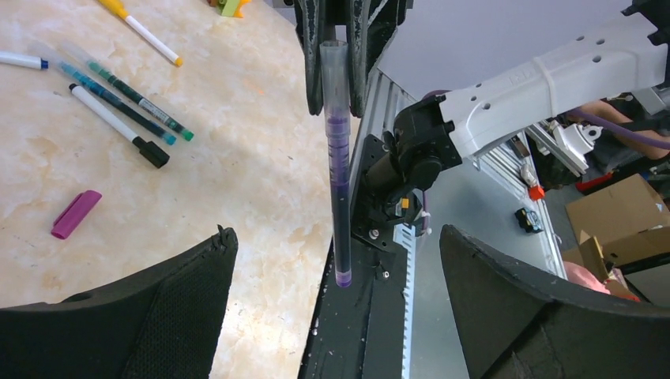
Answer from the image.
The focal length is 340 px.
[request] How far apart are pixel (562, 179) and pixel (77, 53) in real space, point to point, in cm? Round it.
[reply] 169 cm.
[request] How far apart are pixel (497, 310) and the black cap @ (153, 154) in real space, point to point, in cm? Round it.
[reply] 32 cm.
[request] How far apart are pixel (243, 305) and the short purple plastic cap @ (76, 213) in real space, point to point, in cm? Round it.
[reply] 15 cm.
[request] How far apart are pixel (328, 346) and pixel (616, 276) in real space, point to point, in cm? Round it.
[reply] 321 cm.
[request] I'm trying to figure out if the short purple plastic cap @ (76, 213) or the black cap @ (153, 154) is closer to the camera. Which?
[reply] The short purple plastic cap.
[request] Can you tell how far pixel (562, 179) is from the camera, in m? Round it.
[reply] 1.48 m.
